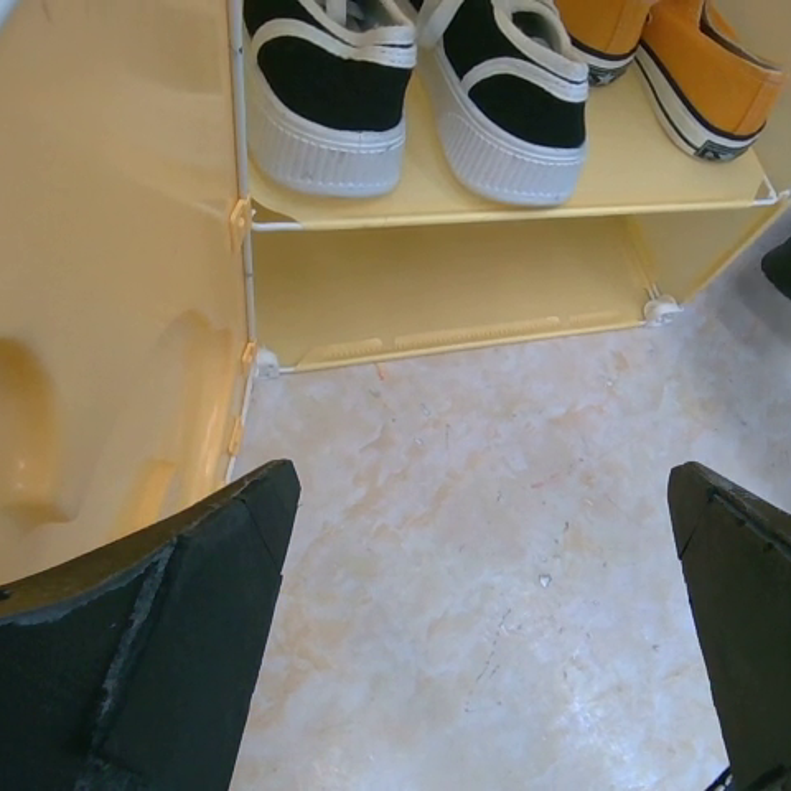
Q1. To bring the orange sneaker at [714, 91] to the middle of the view, should the image content be dragged left or right?
A1. Left

Q2. If the orange sneaker were shoved sideways into the black-and-white shoe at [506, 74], which side of the orange sneaker would take the hit, right or left, as the camera sees it?
A2. Left

